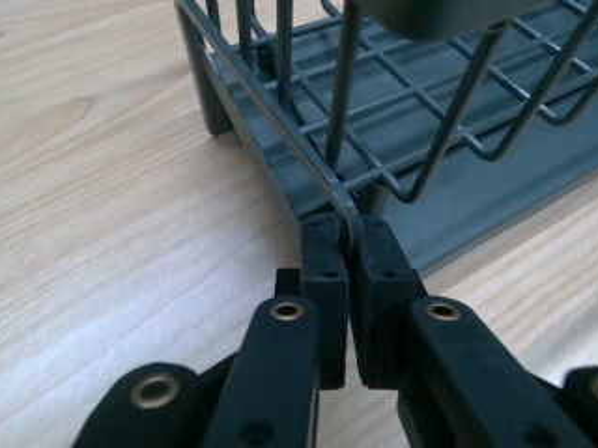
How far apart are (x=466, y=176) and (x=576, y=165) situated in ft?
0.147

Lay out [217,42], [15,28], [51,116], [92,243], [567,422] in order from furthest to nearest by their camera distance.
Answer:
[15,28]
[51,116]
[92,243]
[217,42]
[567,422]

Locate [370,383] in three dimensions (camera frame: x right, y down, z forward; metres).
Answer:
(0.014, 0.031, 0.079)

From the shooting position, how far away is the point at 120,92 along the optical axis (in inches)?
6.92

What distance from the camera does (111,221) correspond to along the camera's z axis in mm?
146

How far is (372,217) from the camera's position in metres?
0.100

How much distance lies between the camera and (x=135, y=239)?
0.468 feet

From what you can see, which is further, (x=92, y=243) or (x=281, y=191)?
(x=92, y=243)

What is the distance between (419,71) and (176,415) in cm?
15.0

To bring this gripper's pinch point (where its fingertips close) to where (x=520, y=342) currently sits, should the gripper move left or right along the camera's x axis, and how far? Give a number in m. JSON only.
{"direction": "right", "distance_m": 0.061}

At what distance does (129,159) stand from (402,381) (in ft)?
0.430

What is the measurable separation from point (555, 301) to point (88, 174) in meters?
0.175

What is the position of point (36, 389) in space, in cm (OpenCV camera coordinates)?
(-7.7, 4.8, 11.8)

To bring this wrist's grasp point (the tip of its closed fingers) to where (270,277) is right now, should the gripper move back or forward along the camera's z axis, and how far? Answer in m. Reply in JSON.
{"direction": "forward", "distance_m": 0.026}

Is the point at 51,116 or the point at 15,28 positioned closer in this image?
the point at 51,116

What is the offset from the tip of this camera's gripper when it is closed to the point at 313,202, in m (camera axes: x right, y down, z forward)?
(-0.006, -0.014, 0.004)

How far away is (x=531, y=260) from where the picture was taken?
14.4 centimetres

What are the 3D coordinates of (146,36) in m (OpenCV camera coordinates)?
(-0.073, -0.090, 0.195)

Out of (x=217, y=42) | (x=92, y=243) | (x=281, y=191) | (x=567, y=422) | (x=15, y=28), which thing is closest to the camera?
(x=567, y=422)

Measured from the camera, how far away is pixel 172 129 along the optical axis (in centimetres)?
16.7

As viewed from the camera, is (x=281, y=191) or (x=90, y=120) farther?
(x=90, y=120)

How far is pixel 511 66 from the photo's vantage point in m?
0.168

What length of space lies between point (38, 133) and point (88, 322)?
8.5 cm

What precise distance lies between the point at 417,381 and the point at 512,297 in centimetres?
8.4

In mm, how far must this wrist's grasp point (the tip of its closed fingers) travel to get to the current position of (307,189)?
21

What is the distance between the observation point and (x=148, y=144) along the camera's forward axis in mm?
163

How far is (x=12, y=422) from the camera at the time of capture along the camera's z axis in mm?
114
